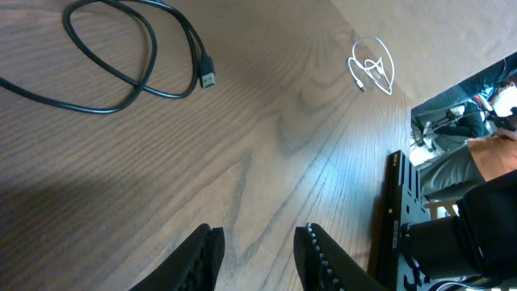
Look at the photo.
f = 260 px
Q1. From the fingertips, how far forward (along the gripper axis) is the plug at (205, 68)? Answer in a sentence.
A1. In the pointing direction, the distance still to close between the jaws and the plug at (205, 68) is 204 millimetres.

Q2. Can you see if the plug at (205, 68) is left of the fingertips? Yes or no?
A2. Yes

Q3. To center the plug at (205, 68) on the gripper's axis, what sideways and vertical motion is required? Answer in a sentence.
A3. The sideways and vertical offset from the gripper's axis to the plug at (205, 68) is 56 millimetres left and 25 millimetres up.

